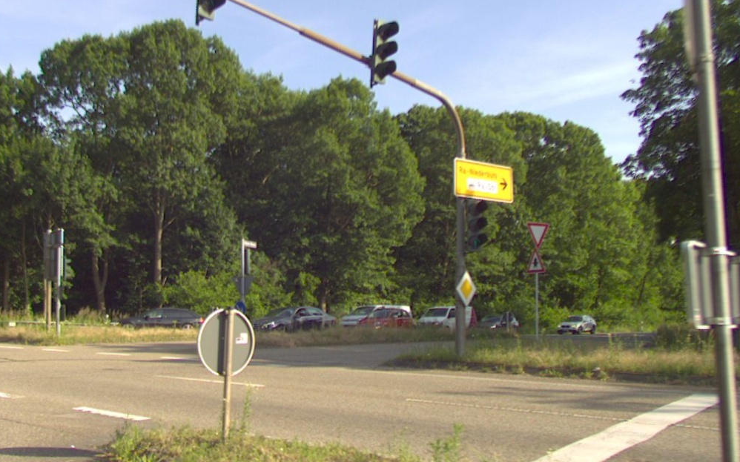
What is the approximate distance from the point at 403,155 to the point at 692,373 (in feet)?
166

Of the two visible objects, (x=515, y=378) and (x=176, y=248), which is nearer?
(x=515, y=378)

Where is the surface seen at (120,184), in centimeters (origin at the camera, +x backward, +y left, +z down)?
(-5619, 1948, -368)

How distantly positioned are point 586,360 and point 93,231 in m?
44.8

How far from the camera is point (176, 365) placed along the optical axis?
654 inches

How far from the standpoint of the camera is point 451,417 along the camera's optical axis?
9.44 meters

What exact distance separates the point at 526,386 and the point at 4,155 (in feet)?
159

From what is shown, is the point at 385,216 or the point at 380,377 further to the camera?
the point at 385,216

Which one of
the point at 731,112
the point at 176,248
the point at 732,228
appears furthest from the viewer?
the point at 176,248

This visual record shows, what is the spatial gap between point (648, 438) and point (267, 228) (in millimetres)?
58648

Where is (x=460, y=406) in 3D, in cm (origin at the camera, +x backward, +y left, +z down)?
(-1018, -119, 229)

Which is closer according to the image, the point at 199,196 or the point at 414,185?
the point at 199,196

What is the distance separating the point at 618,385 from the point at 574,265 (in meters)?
73.8

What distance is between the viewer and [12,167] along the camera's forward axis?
161 ft

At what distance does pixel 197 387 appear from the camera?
12.3m

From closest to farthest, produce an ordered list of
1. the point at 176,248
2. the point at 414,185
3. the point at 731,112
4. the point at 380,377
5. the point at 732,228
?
the point at 380,377 → the point at 731,112 → the point at 732,228 → the point at 176,248 → the point at 414,185

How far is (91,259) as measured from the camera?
60.7 m

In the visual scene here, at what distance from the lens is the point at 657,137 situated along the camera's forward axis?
38624 mm

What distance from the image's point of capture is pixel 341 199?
69.6 m

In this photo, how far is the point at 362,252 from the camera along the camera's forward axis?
63979 millimetres

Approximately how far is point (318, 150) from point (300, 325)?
3595cm

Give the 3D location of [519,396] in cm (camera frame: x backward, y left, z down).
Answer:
(-1131, -215, 238)

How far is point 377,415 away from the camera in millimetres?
9383
